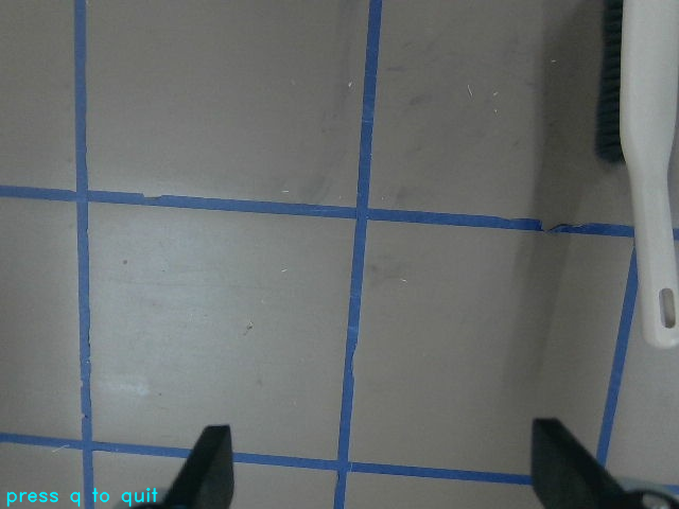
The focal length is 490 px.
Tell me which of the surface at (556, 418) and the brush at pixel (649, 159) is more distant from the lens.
surface at (556, 418)

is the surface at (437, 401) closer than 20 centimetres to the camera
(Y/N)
N

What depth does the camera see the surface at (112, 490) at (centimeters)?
47.8

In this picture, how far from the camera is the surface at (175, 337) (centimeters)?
44.7

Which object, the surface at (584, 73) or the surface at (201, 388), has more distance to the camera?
surface at (201, 388)

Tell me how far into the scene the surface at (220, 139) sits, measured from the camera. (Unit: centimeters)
41.4

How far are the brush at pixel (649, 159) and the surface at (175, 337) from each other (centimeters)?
41.0

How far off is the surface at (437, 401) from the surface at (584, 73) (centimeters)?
30.4

